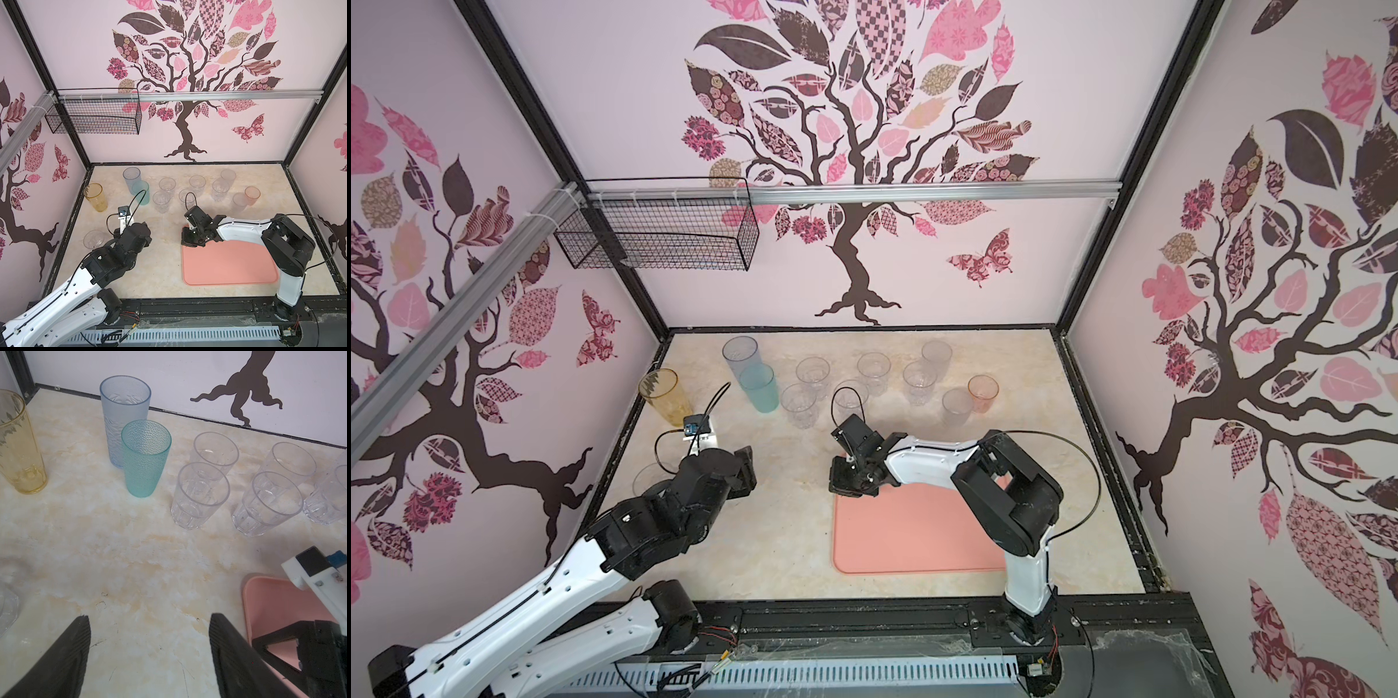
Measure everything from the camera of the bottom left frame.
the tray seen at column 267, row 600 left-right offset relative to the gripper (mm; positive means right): 193
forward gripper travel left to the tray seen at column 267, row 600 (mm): 158
